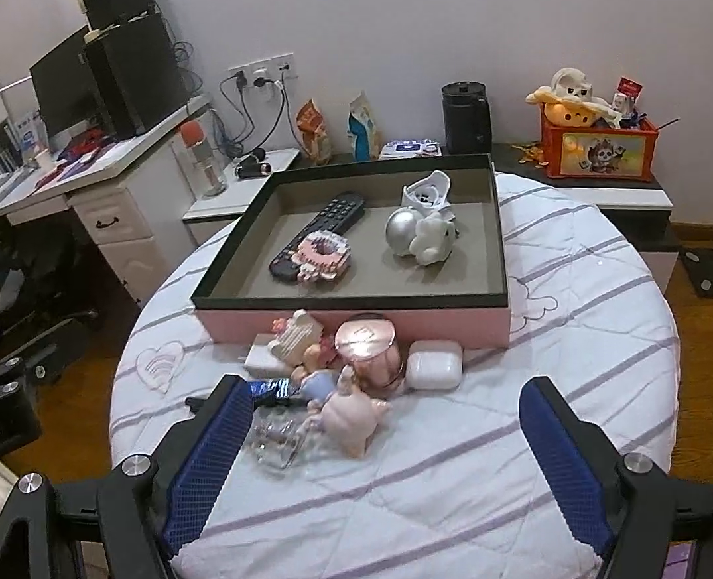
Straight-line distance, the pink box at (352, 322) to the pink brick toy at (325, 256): 116 millimetres.
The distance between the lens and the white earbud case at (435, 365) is 301 millimetres.
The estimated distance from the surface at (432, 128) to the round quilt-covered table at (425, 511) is 1227 millimetres.
